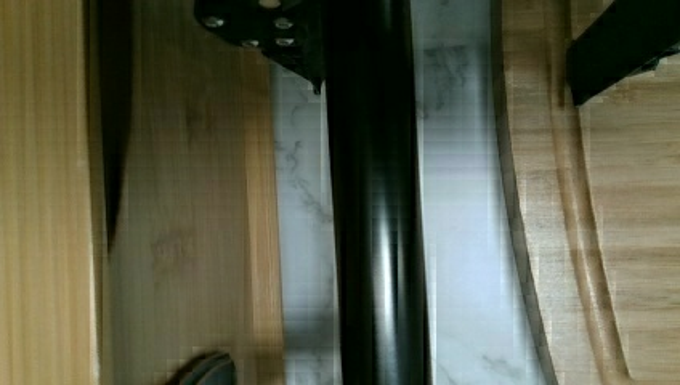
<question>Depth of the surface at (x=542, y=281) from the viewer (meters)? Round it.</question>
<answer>0.18 m.</answer>
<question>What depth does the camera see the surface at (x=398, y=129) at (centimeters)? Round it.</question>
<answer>12 cm.</answer>
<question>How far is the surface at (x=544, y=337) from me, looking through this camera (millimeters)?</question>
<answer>182 mm.</answer>
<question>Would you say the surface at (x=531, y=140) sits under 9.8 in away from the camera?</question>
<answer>Yes.</answer>
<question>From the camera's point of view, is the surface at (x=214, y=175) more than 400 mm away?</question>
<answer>No.</answer>
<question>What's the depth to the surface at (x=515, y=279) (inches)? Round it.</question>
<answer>8 in.</answer>
